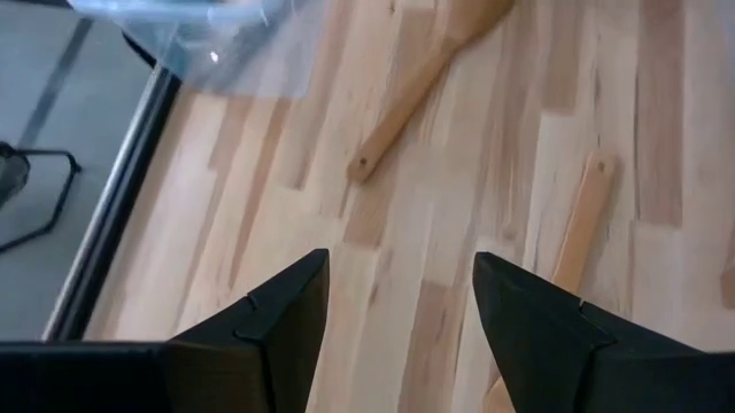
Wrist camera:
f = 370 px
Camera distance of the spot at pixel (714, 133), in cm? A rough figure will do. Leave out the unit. 35
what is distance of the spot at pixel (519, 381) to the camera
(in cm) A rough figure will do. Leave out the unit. 8
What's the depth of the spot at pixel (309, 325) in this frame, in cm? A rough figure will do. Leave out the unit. 8
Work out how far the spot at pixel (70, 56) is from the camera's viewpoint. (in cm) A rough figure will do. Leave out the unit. 163
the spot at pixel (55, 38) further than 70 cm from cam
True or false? true
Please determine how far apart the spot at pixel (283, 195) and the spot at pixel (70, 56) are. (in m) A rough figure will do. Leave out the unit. 1.88
